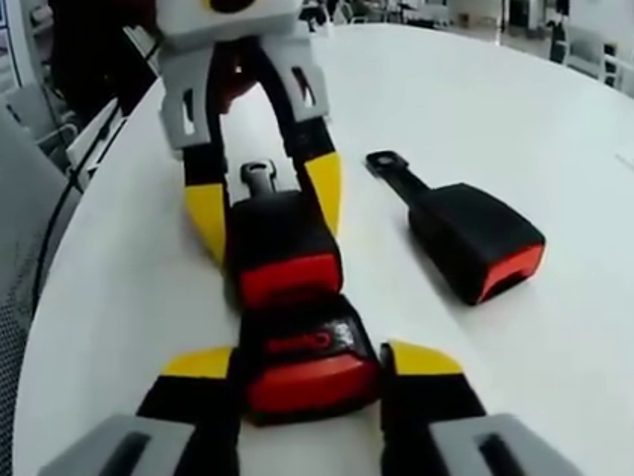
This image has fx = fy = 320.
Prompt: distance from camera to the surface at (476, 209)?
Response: 0.155 meters

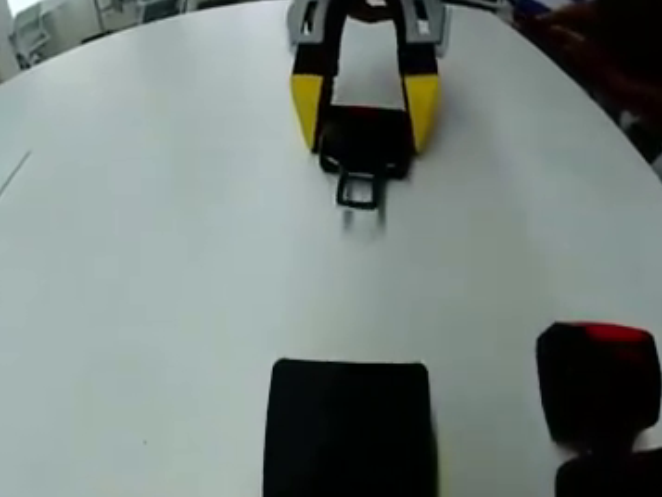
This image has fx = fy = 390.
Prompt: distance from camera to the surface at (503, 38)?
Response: 0.443 meters

